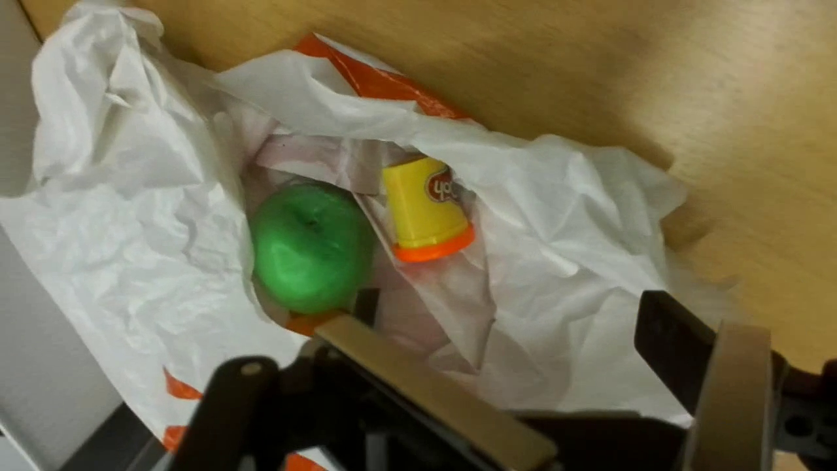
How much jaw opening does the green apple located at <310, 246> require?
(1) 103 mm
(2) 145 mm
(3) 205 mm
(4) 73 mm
4
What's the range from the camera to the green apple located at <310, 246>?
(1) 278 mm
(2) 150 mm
1
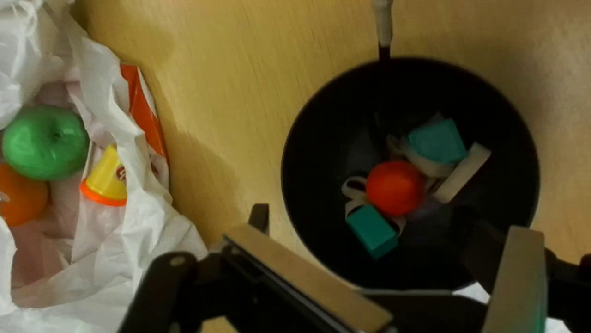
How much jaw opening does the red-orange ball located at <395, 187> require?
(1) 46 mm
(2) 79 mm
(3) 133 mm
1
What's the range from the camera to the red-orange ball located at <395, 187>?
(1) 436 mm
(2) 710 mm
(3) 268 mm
3
